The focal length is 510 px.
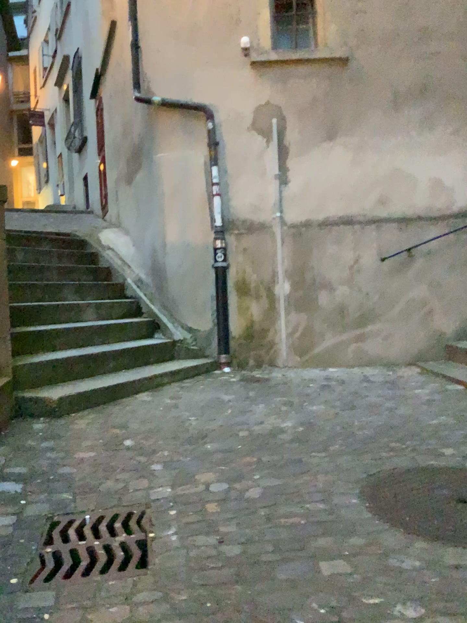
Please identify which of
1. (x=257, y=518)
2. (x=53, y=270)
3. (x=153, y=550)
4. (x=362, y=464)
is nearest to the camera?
(x=153, y=550)

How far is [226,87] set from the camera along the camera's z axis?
4836 millimetres

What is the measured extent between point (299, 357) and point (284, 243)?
41.5 inches

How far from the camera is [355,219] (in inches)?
186

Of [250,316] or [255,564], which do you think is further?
[250,316]

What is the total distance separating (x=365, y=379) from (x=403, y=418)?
3.14 feet

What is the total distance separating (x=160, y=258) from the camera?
16.1 ft

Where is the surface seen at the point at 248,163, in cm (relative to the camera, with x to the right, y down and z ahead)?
(15, -133, 480)

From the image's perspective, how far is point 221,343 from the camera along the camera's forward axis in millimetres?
4621

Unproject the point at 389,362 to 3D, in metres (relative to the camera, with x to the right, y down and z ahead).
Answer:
(1.38, 0.51, 4.49)

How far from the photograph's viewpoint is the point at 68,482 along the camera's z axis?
2.22 meters

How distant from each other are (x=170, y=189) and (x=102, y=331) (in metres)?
1.51

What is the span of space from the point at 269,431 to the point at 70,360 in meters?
1.64

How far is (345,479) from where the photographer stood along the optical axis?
2.12 metres

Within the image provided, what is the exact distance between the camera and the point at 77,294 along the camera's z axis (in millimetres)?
4641

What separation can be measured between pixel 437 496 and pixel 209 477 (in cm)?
93

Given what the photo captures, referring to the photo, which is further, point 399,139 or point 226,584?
point 399,139

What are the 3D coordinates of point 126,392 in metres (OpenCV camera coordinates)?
(-0.74, 0.61, 3.59)

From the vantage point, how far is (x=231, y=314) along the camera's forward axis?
15.3 ft

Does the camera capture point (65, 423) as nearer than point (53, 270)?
Yes

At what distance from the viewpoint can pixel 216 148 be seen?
4.80 m

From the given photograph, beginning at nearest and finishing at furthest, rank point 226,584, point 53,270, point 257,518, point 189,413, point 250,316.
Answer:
point 226,584 → point 257,518 → point 189,413 → point 250,316 → point 53,270

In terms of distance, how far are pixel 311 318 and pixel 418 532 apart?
3040 mm
